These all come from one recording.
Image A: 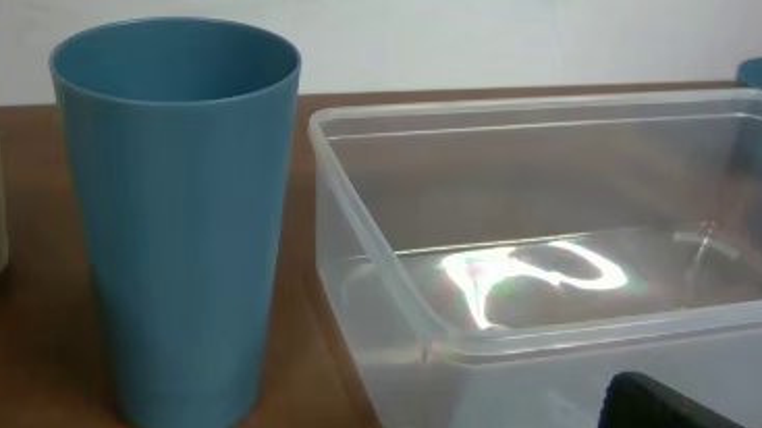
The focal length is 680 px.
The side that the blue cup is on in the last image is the left.
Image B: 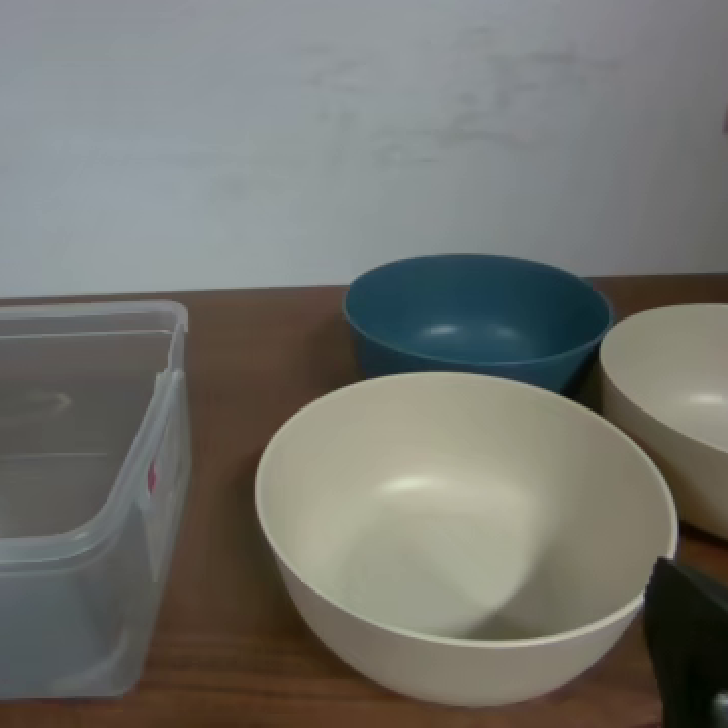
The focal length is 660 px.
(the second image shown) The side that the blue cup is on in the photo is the right.
